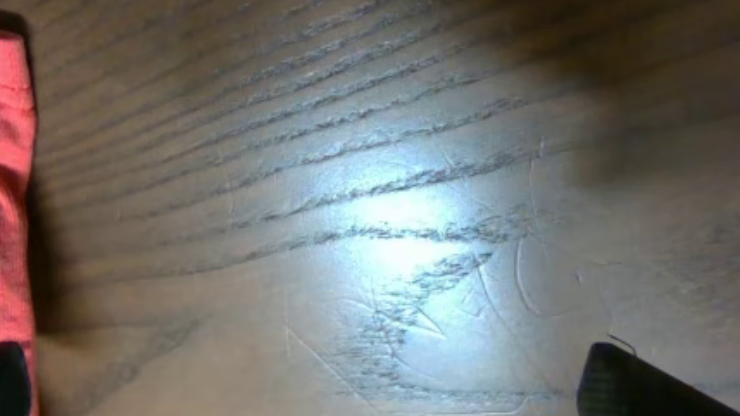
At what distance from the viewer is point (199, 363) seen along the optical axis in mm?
168

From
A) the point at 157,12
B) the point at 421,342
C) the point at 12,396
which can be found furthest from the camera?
the point at 421,342

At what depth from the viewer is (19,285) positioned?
141 mm

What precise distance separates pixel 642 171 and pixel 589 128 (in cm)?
1.5

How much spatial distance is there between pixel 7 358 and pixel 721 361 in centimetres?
15.2

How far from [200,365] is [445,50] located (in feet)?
0.38

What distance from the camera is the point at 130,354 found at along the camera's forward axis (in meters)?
0.17

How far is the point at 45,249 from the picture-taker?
15.5 cm

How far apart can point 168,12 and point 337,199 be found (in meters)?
0.06

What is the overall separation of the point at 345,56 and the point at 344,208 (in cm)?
3.7

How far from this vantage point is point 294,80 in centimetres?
12.2

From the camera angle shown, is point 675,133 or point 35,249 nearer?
point 675,133

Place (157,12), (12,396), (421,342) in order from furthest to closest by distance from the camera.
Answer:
(421,342), (157,12), (12,396)

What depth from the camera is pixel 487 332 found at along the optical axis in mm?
148

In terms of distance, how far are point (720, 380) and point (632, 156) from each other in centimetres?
6.4

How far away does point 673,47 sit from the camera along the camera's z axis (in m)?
0.11

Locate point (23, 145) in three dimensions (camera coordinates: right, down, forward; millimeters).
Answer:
(-91, -16, 136)

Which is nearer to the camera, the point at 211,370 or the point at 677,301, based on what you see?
the point at 677,301

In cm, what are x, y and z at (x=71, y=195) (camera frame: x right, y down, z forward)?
(-8.2, -0.3, 14.5)

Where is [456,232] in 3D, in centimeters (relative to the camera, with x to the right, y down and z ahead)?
(2.0, 0.6, 13.5)

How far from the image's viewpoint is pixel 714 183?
0.402 ft

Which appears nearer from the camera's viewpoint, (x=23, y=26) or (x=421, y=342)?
(x=23, y=26)

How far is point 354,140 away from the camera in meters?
0.13
